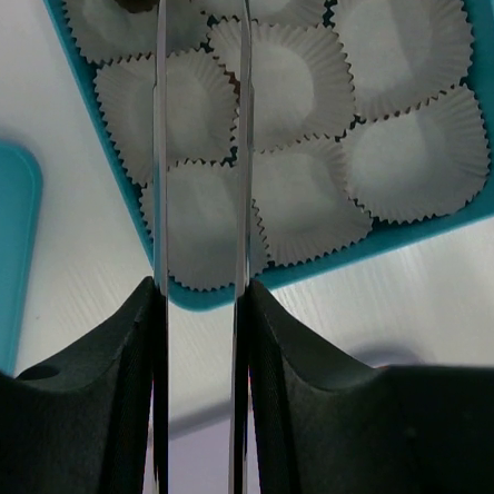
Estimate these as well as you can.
(1) Would moving the gripper left in the camera's view bring it closer to the white paper cup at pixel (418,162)?
Solution: No.
(2) With pixel x growing to the right, is the gripper's x-coordinate smaller or larger than the white paper cup's in the camera image?
Solution: Smaller.
(3) Starting at the middle of the photo, does the path to the teal box at pixel (488,78) head towards or away from the left border?
Solution: Away from.
